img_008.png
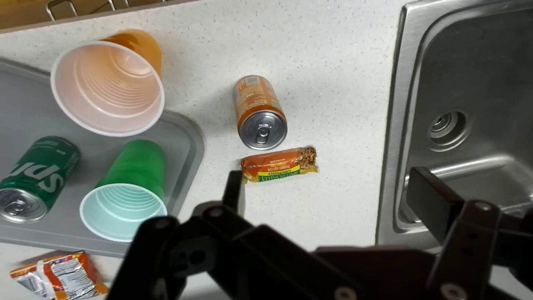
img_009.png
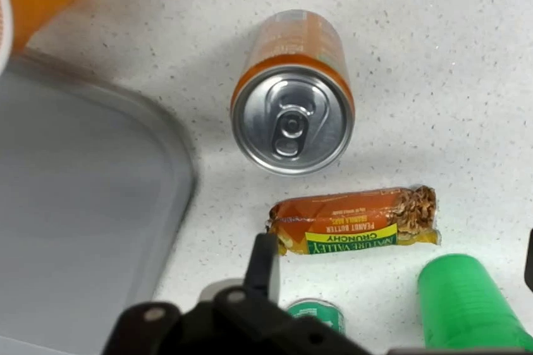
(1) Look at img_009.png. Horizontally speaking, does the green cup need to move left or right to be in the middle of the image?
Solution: left
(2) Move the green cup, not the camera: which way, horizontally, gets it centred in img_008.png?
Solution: right
